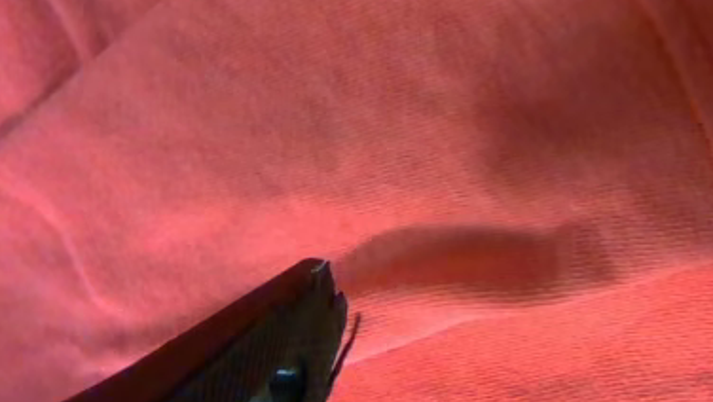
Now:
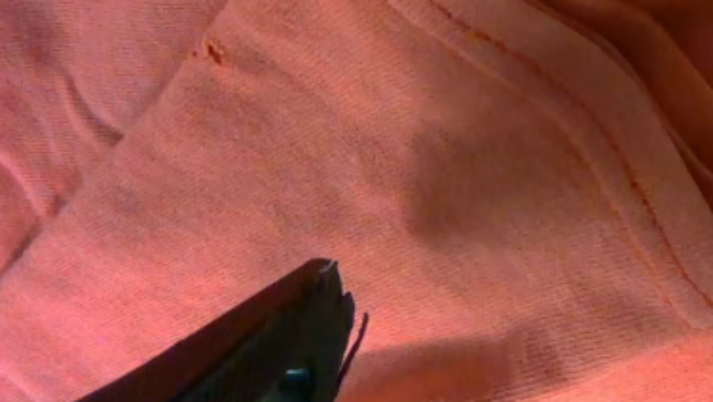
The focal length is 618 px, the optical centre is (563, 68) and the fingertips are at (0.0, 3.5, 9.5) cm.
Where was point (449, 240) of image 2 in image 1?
[515, 129]
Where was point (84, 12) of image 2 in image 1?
out of view
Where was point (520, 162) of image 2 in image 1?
[607, 60]
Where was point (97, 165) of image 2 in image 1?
[154, 4]
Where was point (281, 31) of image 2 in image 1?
out of view
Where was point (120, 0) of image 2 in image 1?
out of view
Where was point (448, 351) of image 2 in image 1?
[494, 238]
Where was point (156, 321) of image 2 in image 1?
[194, 172]
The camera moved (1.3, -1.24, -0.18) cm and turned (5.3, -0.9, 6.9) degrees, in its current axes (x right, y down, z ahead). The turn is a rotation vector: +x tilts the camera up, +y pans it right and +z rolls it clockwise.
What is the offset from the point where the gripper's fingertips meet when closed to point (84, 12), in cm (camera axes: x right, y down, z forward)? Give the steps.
Match in image 1: out of view, so can't triangulate
Depth by eye ≈ 11.4 cm
Right of the camera ≈ -9.0 cm
Down from the camera ≈ -1.1 cm
From the fingertips = (right, down, depth) - fingertips = (-9.0, -1.1, 11.4) - (0.0, 3.5, 9.5) = (-9.0, -4.6, 1.9) cm
Between the fingers? no
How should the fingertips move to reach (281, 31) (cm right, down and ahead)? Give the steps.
Match in image 1: out of view, so can't triangulate
Depth by eye ≈ 10.1 cm
Right of the camera = (x - centre x) * depth / focal length = (281 - 563) * 10.1 / 618 = -4.6 cm
Down from the camera = (y - centre y) * depth / focal length = (31 - 68) * 10.1 / 618 = -0.6 cm
From the fingertips = (right, down, depth) - fingertips = (-4.6, -0.6, 10.1) - (0.0, 3.5, 9.5) = (-4.6, -4.1, 0.6) cm
Between the fingers? no
